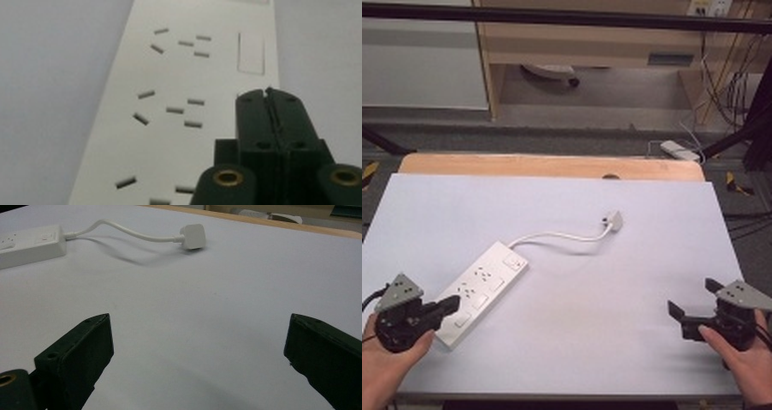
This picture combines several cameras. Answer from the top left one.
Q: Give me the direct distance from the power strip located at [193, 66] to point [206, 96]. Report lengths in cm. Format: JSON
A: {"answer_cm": 2.0}
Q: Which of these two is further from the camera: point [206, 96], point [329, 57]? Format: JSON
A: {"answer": "point [329, 57]"}
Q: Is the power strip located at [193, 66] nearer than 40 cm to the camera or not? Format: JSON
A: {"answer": true}
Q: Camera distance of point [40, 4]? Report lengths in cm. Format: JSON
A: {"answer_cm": 24.2}
